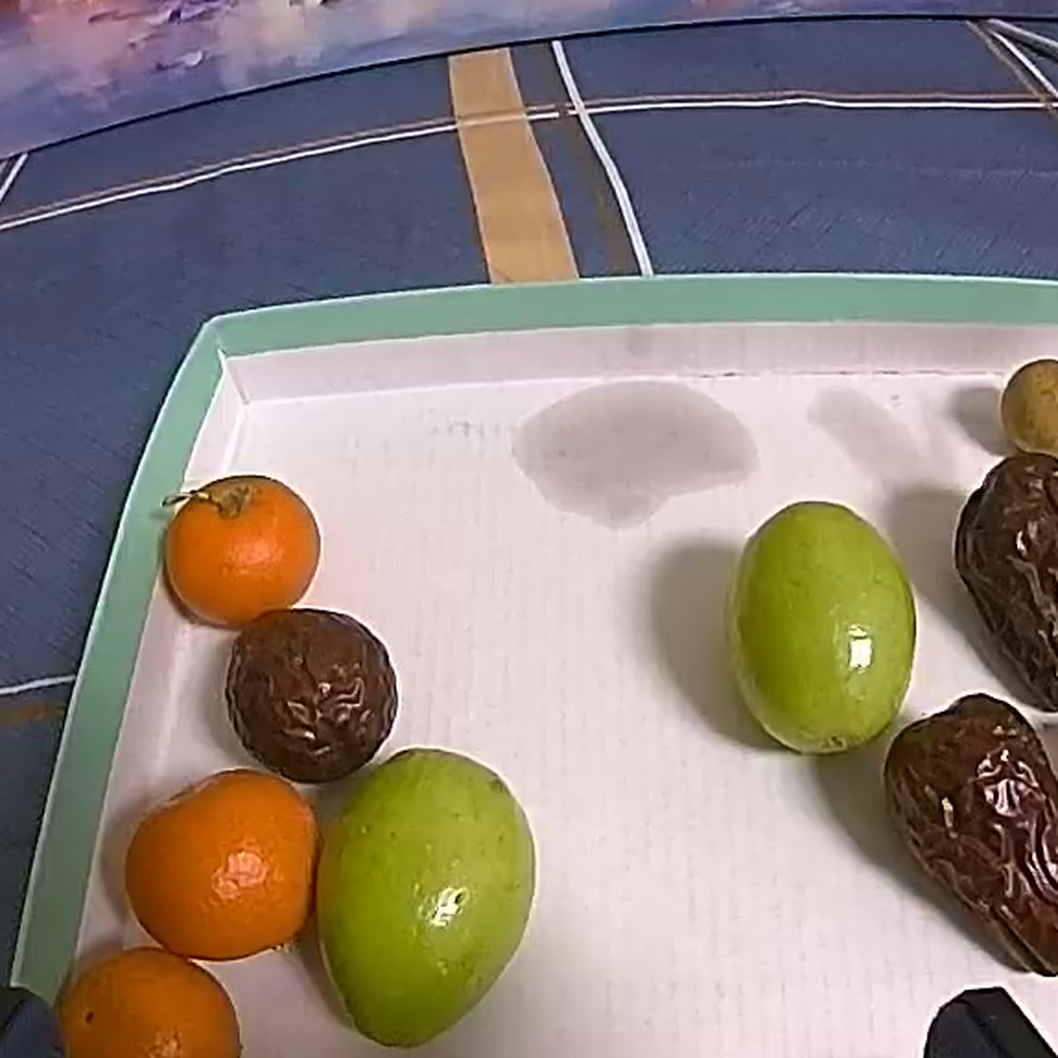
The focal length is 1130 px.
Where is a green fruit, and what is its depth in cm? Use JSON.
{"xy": [424, 865], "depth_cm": 19.3}
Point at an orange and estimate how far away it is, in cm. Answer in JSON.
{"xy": [148, 1031], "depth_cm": 18.7}
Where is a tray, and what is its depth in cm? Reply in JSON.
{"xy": [539, 481], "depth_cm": 28.0}
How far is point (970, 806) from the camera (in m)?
0.191
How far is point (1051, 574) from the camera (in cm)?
21.7
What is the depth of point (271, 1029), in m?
0.211
